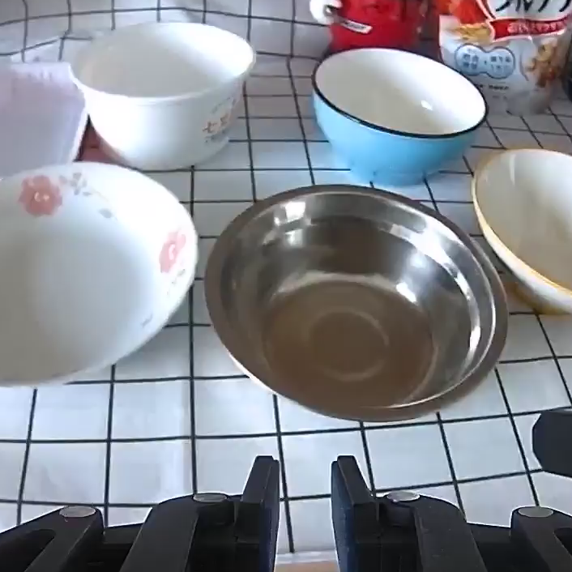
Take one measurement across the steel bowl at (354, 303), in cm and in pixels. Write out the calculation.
Real span ~ 16.9 cm
Edge pixels: (221, 236), (490, 368)
Span in the image = sqrt((490 - 221)**2 + (368 - 236)**2) = 300 px
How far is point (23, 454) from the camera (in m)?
0.314
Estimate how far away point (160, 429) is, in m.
0.337
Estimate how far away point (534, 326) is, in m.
0.408
